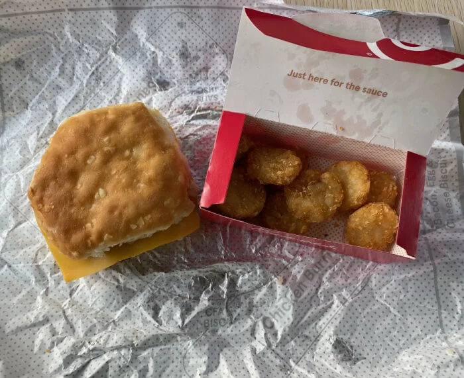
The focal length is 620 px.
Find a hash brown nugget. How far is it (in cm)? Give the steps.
Location: (314, 195)
Edges: (286, 202), (343, 189)
Span in pixels = sqrt((343 - 286)^2 + (202 - 189)^2) = 58 px
True span ≈ 3.0 cm
Distance from the camera = focal length * true span / span in pixels = 620 * 3.0 / 58 = 32.1 cm
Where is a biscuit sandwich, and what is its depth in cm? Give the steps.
Location: (110, 181)
Edges: (37, 222), (177, 142)
Span in pixels = sqrt((177 - 37)^2 + (222 - 142)^2) = 161 px
True span ≈ 8.2 cm
Distance from the camera = focal length * true span / span in pixels = 620 * 8.2 / 161 = 31.6 cm
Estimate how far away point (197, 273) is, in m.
0.342
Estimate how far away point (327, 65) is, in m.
0.297
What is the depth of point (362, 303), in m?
0.334
